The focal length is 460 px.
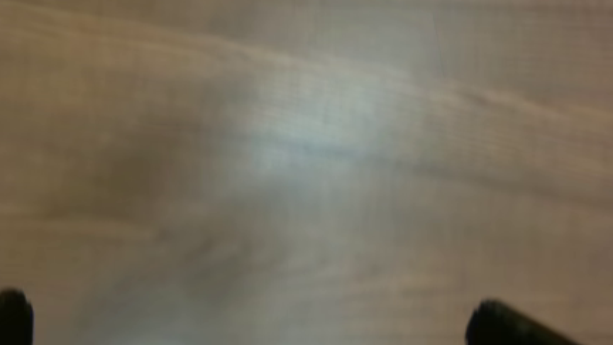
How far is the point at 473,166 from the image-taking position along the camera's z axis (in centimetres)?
40.3

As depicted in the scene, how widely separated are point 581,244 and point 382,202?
176mm

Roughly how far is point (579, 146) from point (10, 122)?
0.473 metres

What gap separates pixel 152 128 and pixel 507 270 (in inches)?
12.52

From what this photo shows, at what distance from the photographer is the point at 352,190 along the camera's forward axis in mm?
387

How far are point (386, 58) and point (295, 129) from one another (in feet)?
0.316

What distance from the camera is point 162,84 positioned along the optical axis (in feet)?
1.180

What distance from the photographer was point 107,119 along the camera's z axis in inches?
13.91

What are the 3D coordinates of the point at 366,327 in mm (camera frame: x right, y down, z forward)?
(48, 127, 394)

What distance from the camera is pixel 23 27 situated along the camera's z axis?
13.38 inches

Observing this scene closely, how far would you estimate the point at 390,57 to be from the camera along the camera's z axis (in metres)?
0.389

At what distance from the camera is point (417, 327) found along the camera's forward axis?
401 mm

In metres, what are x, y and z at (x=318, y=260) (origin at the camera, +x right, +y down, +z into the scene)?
(0.009, 0.072, 0.385)

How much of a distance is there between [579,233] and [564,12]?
0.620 ft

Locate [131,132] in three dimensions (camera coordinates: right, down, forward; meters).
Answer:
(-0.141, -0.032, 0.357)

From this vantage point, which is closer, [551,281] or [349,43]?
[349,43]

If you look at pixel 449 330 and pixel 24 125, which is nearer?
pixel 24 125

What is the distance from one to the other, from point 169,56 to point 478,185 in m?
0.278

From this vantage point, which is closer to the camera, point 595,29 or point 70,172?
point 70,172

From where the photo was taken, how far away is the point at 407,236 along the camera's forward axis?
1.300ft

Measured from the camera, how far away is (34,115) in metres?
0.344
